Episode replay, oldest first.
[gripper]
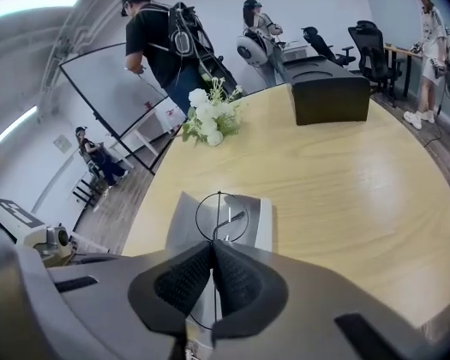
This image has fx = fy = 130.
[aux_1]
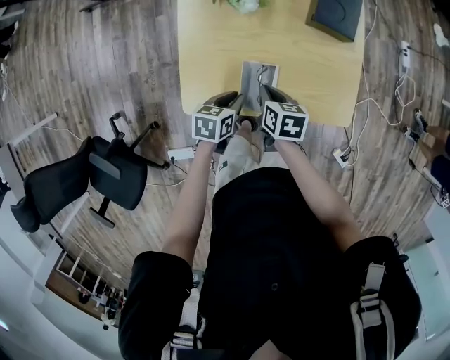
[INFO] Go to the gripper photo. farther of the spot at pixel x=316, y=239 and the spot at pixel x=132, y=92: The spot at pixel x=132, y=92
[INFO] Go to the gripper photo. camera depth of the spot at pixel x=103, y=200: 259.2 cm
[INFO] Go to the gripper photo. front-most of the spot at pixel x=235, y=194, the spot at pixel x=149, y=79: The spot at pixel x=235, y=194
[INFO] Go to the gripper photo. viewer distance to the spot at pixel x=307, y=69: 22.6 cm
